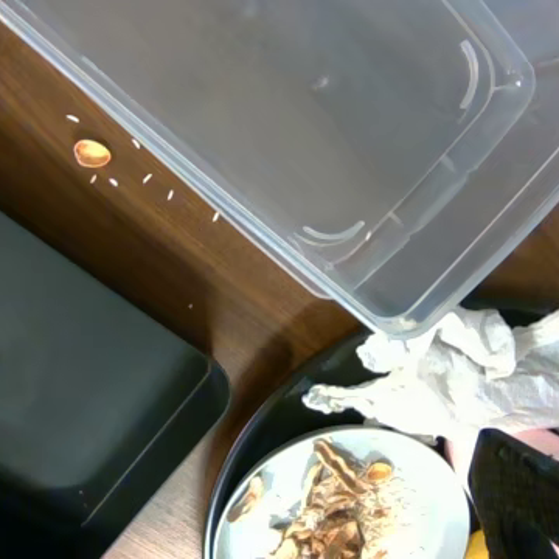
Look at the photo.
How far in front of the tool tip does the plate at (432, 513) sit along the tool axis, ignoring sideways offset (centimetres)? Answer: The plate at (432, 513) is 18.4cm ahead.
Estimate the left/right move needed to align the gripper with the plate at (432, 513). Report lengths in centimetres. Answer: Roughly 14.7cm to the right.
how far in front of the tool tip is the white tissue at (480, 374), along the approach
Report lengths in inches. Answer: It's 7.4in.
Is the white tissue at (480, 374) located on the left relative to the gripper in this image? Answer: No.
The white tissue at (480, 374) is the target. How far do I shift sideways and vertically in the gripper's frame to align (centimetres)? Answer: You'd move 15.7cm to the right and 12.1cm down.
